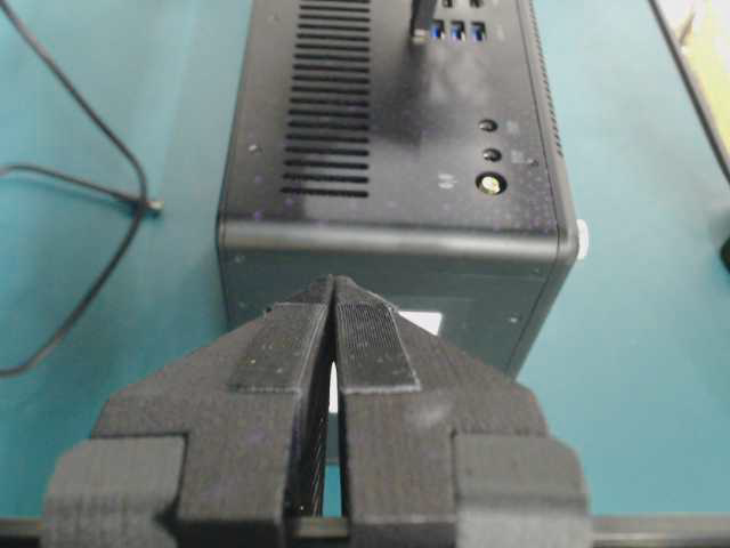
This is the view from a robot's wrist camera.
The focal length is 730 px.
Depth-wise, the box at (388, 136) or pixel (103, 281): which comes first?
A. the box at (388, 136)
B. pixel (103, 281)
A
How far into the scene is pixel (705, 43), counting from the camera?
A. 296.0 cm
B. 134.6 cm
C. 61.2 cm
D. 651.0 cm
C
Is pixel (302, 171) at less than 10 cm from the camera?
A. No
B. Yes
A
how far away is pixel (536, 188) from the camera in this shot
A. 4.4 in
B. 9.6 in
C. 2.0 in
B
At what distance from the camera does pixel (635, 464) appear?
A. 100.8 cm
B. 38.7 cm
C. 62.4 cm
B
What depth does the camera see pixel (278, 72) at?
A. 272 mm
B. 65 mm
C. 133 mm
A
